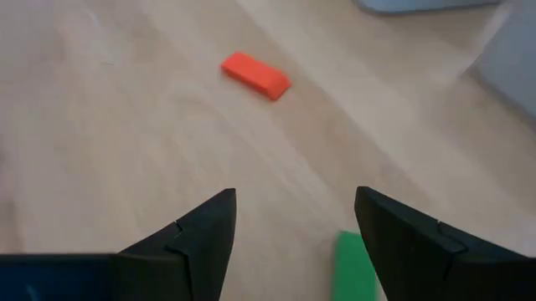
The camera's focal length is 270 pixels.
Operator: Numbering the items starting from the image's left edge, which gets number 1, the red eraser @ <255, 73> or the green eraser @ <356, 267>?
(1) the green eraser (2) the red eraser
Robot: 2
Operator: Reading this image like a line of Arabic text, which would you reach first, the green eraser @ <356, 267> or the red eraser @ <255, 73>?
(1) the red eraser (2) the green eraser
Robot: 2
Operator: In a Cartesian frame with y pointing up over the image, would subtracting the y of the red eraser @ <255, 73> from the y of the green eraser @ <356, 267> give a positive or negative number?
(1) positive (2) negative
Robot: 2
